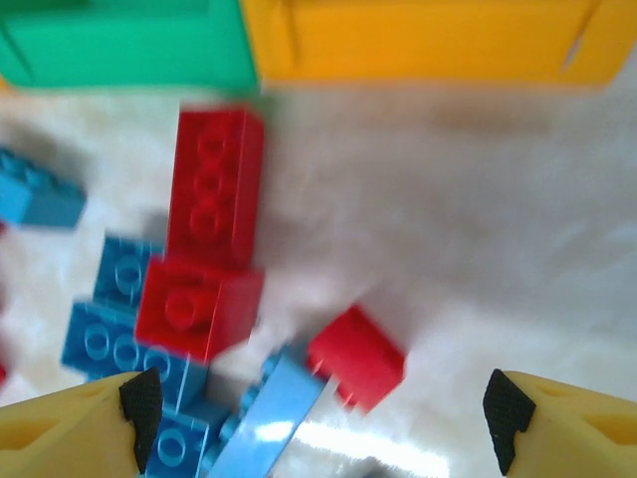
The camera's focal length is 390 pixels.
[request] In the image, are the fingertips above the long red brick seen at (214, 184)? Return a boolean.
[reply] False
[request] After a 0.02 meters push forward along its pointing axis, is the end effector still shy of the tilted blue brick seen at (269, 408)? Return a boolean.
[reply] True
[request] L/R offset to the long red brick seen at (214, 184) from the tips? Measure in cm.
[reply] left by 4.4
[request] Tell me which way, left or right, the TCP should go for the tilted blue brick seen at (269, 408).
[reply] left
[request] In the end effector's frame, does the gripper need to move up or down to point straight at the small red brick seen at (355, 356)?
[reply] down
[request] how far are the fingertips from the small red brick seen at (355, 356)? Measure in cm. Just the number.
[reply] 5.0
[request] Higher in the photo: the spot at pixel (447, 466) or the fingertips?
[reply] The fingertips
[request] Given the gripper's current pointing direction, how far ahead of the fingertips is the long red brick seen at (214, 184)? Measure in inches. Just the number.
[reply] 3.6
